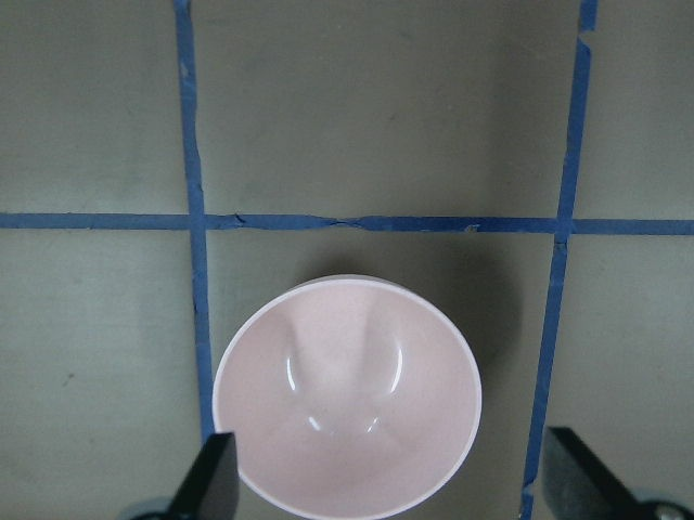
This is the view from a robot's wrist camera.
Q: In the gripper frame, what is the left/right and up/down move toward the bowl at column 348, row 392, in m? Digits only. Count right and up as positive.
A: -0.013, -0.049
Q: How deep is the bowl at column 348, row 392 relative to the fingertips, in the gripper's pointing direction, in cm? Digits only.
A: 17.9
